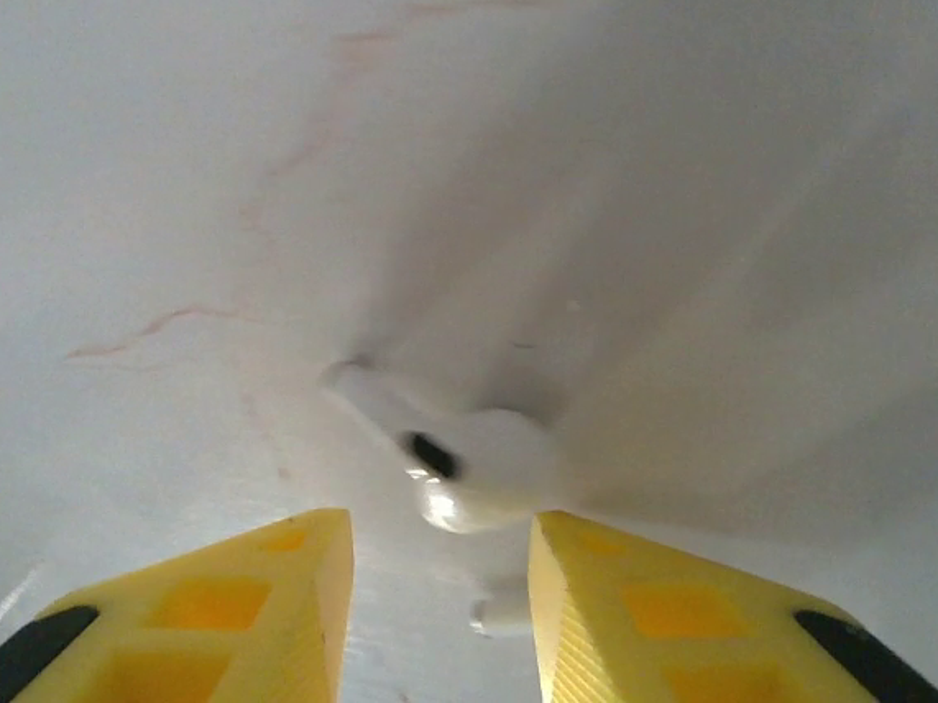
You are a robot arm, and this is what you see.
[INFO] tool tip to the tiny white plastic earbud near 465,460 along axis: 0.5 centimeters
